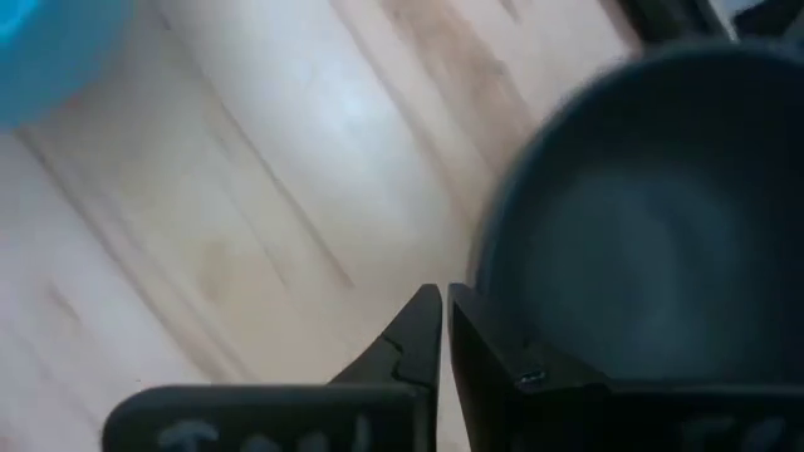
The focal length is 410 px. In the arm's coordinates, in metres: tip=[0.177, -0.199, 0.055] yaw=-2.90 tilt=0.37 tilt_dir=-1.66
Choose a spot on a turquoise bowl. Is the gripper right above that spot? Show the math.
Turquoise bowl: pixel (59, 33)
Spot straight below the gripper: (407, 268)
Offset right in the image ≈ -0.137 m
Offset up in the image ≈ 0.092 m
Image right, in the arm's axes = (cos(yaw), sin(yaw)) = (cos(-2.90), sin(-2.90)) = (-0.971, -0.239)
Image up, in the arm's axes = (-sin(yaw), cos(yaw)) = (0.239, -0.971)
Move = offset right * image right + offset up * image up = -0.137 * (-0.971, -0.239) + 0.092 * (0.239, -0.971) = (0.155, -0.057) m
Target = tip + move = (0.177, -0.199) + (0.155, -0.057) = (0.332, -0.256) m
Length of the move = sqrt(0.155^2 + (-0.057)^2) = 0.165 m
Lined up (within 0.02 m)? 0.165 >= 0.02, so no
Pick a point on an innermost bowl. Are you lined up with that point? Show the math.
Innermost bowl: pixel (641, 258)
Spot straight below the gripper: (407, 268)
Offset right in the image ≈ 0.094 m
Offset up in the image ≈ 0.006 m
Image right, in the arm's axes = (cos(yaw), sin(yaw)) = (cos(-2.90), sin(-2.90)) = (-0.971, -0.239)
Image up, in the arm's axes = (-sin(yaw), cos(yaw)) = (0.239, -0.971)
Move = offset right * image right + offset up * image up = 0.094 * (-0.971, -0.239) + 0.006 * (0.239, -0.971) = (-0.090, -0.028) m
Target = tip + move = (0.177, -0.199) + (-0.090, -0.028) = (0.087, -0.227) m
Length of the move = sqrt((-0.090)^2 + (-0.028)^2) = 0.094 m
Lined up (within 0.02 m)? 0.094 >= 0.02, so no
